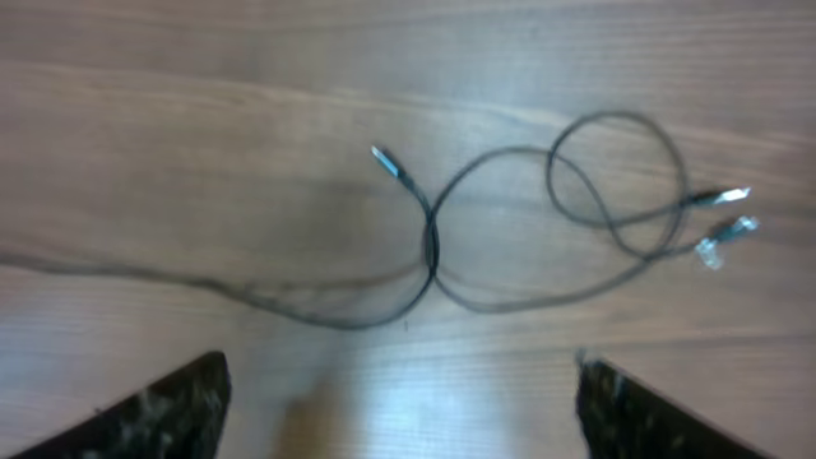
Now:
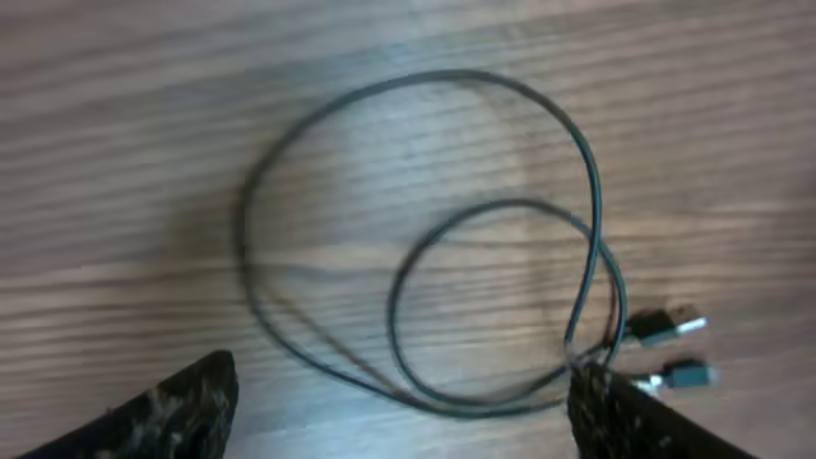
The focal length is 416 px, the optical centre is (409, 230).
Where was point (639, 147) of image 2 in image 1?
[719, 84]
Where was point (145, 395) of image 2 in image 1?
on the gripper
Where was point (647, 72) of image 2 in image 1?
[732, 38]
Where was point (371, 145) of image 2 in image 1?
[559, 57]
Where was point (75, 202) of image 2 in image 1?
[411, 61]
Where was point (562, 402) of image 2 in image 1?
[641, 239]
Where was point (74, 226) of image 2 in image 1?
[408, 73]
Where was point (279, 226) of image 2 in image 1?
[503, 92]
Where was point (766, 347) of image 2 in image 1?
[795, 241]
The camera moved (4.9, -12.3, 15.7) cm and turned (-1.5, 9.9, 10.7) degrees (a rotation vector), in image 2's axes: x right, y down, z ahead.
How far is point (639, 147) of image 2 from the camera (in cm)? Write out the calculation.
Same point in image 1: (719, 84)
Lens distortion: small
Corrected for the turn = (719, 84) rotated by (1.5, -9.9, -10.7) degrees = (593, 42)
Shift in y = 42 - 147 = -105 px
Pixels from centre = 42 - 230 = -188 px
Depth = (focal length * move down - pixels from centre * move ahead) / shift = (416 * (-12.3) - (-188) * 15.7) / (-105) = (-5116.8 - (-2951.6)) / (-105) = -2165.2 / (-105) = 20.6 cm
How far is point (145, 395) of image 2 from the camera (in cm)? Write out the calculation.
Same point in image 1: it moves with the camera, so can't triangulate
Estimated depth: about 7.0 cm
